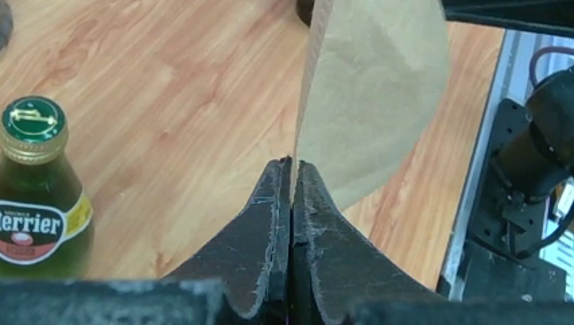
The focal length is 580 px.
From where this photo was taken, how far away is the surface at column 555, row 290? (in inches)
21.0 in.

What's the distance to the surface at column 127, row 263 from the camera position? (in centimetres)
42.2 cm.

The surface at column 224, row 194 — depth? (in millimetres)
476 mm.

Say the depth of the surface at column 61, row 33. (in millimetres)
502 mm.

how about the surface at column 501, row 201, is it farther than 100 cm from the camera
No.

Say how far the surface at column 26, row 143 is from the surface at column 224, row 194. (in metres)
0.243 m.

